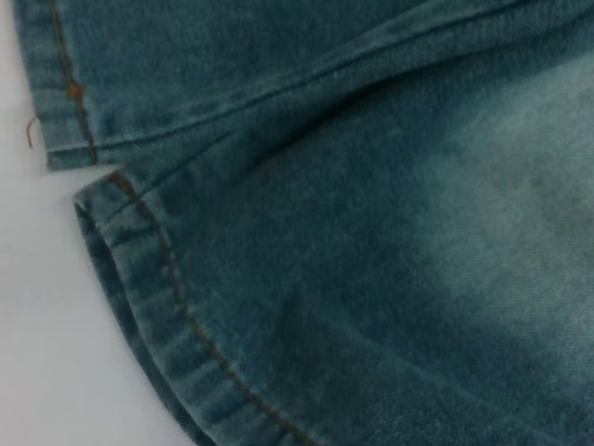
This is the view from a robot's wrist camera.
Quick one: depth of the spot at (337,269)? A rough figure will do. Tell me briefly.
Approximately 23 centimeters.
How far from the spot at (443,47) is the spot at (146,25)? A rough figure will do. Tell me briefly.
The distance is about 10 centimeters.
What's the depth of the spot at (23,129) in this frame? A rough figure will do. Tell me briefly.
Roughly 24 centimeters from the viewpoint.
